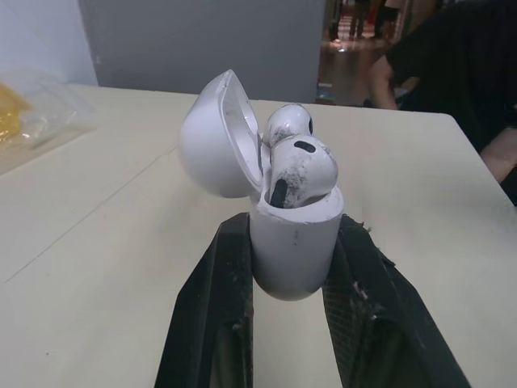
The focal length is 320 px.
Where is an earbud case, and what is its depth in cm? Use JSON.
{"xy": [223, 153], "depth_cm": 6.2}
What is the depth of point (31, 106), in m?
0.452
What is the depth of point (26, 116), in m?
0.427
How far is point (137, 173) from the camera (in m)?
0.348
